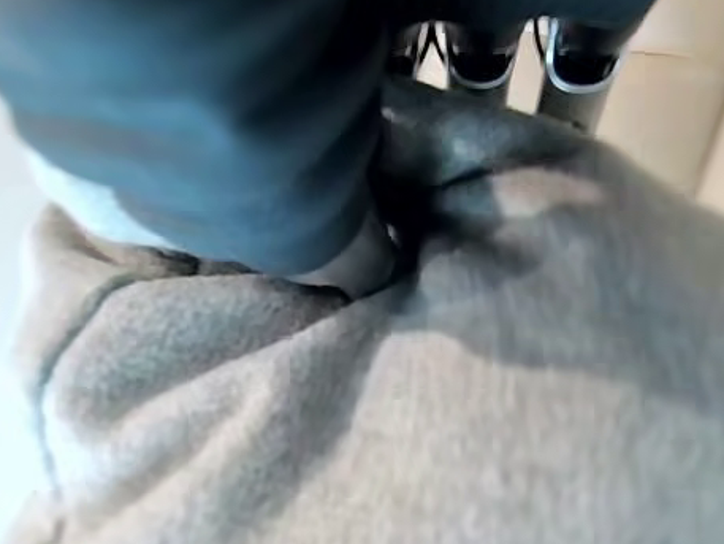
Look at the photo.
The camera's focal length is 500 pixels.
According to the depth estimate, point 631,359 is 7.9cm from the camera.
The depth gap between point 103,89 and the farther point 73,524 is 3.4cm.
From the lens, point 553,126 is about 9.3cm away.
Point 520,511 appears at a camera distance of 7.4cm.
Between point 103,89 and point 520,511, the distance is 7.7cm.
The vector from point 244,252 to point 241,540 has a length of 4.4cm.
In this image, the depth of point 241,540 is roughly 7.7cm.
